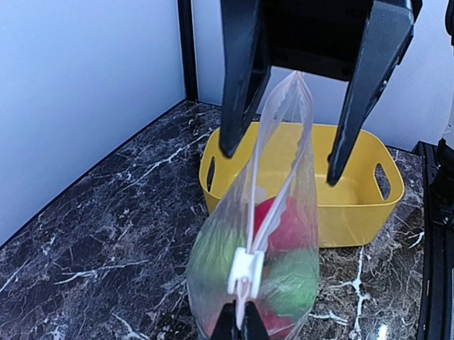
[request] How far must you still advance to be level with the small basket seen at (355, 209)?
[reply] Around 23.9 centimetres to go.
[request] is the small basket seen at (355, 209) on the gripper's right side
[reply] Yes.
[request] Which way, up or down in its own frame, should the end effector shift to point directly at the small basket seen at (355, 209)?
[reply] Shift down.
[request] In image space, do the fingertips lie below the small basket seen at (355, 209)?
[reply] Yes.
